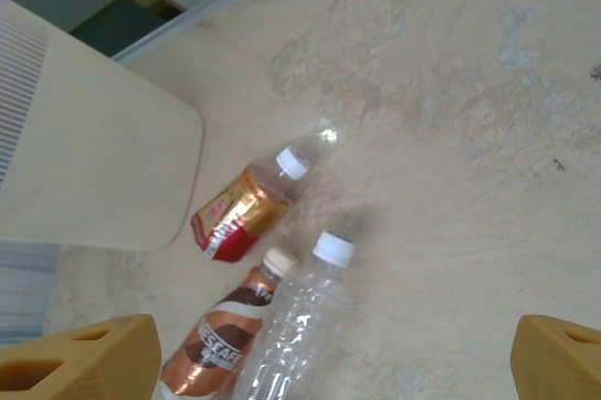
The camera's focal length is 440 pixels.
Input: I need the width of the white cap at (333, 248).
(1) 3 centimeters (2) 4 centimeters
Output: 1
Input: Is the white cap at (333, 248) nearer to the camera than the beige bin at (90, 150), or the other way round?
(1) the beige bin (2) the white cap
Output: 2
